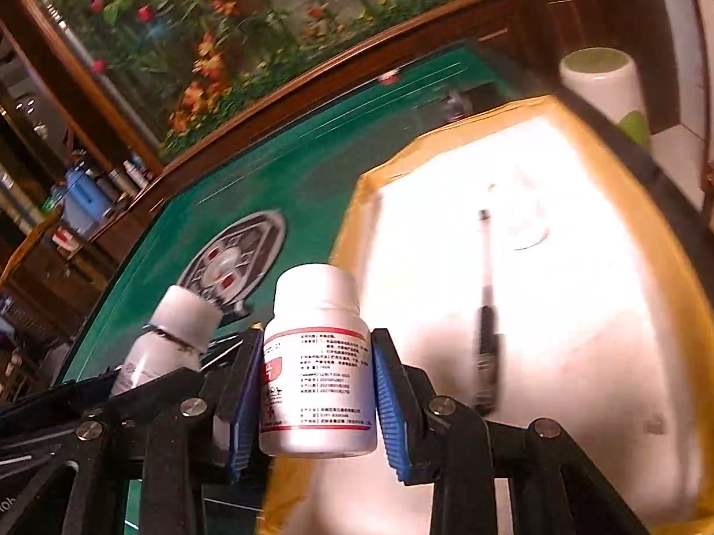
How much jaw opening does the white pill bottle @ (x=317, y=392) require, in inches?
To grasp the white pill bottle @ (x=317, y=392), the gripper must open about 1.3 inches.
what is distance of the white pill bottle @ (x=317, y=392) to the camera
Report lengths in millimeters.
The white pill bottle @ (x=317, y=392) lies at roughly 91 millimeters from the camera.
